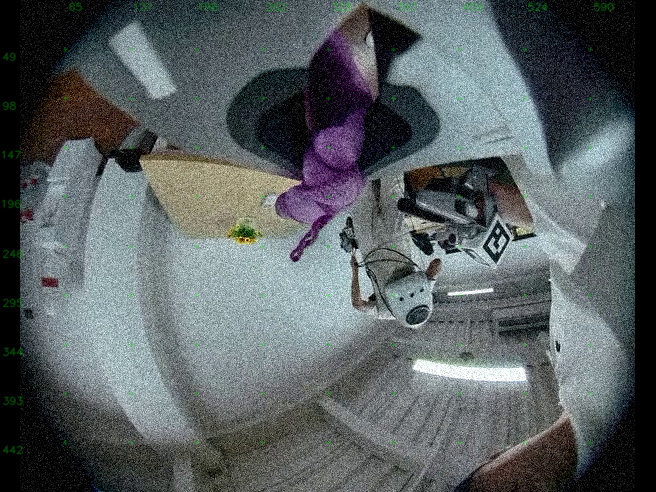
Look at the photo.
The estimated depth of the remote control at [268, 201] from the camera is 2.2 ft.
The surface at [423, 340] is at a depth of 7.7 ft.
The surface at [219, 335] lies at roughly 3.1 ft from the camera.
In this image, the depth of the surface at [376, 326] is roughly 7.4 ft.
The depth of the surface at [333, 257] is 6.3 ft.
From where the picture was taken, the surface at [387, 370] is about 6.0 ft away.
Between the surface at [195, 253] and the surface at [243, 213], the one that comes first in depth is the surface at [243, 213].
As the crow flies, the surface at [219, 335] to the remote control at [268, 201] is 3.9 ft.
